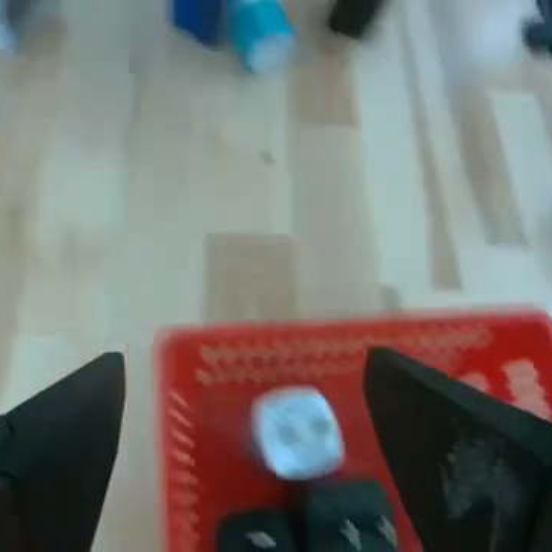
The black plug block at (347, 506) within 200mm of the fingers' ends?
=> Yep
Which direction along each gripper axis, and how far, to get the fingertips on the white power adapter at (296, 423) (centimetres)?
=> It's 2.4cm right, 5.9cm down and 6.1cm forward.
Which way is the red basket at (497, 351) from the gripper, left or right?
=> The red basket at (497, 351)? right.
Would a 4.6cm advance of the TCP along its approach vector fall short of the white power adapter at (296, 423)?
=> Yep
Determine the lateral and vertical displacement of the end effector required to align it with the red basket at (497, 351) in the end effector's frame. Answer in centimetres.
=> The gripper should go 11.1cm right and 4.3cm down.
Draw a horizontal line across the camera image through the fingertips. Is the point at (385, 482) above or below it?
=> In the camera image, the point at (385, 482) is below the fingertips.
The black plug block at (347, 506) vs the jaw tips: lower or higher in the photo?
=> The black plug block at (347, 506) is lower in the photo.
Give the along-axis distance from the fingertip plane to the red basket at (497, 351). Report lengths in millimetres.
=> About 87mm along the axis.
